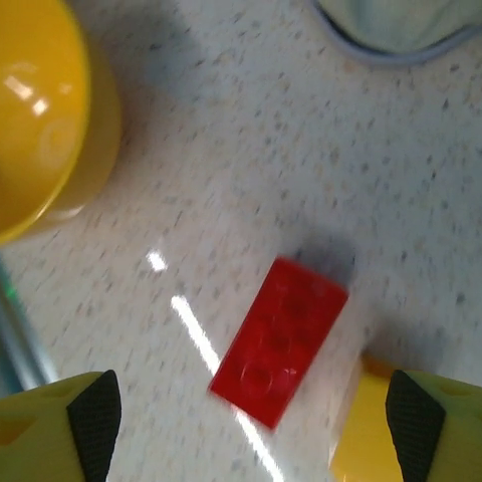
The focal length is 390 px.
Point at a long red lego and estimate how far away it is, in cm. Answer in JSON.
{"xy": [296, 308], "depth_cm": 15.3}
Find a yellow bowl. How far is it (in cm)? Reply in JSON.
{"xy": [23, 112], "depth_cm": 19.6}
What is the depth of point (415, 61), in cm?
15.5
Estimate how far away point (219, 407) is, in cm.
18.5
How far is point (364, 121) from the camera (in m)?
0.17
